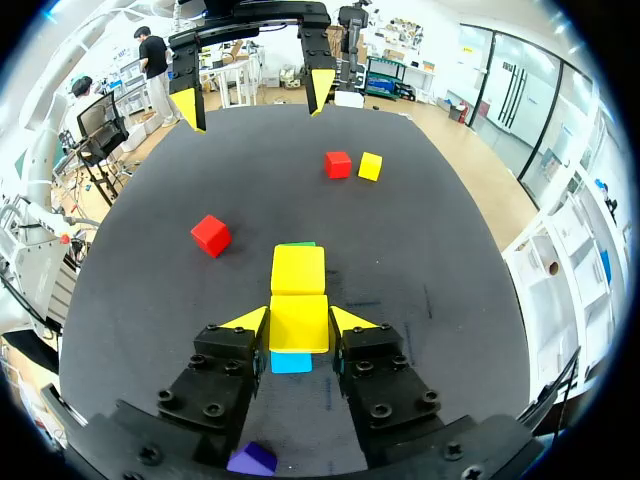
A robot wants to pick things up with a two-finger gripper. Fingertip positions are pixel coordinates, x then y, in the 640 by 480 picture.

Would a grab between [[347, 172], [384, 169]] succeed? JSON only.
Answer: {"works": false, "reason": "blocked"}

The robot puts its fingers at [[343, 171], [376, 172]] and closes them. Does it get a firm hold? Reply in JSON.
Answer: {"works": false, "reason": "finger_hits_object"}

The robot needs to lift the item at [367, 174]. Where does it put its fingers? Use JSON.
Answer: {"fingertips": [[353, 166], [384, 175]]}

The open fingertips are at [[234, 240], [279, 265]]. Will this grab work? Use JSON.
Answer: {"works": false, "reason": "misses"}

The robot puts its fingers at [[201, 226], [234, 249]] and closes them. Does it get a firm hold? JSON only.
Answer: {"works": true}

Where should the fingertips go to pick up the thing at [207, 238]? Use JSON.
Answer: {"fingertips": [[212, 273], [215, 214]]}

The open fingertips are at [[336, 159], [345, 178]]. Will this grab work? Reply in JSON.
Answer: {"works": true}

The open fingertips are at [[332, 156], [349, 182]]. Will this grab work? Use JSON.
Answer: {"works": true}

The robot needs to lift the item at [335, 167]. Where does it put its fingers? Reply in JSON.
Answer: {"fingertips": [[320, 170], [353, 167]]}

